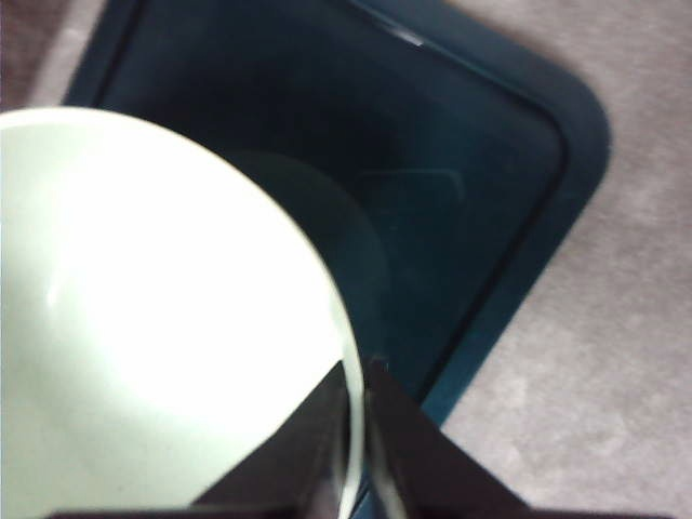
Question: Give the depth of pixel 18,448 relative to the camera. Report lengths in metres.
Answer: approximately 0.141 metres

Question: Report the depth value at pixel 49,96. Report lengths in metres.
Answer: approximately 0.162 metres

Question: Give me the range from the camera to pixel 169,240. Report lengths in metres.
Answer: approximately 0.142 metres

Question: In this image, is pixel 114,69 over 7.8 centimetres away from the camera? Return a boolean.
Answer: true

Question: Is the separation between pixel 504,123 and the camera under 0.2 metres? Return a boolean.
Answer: true

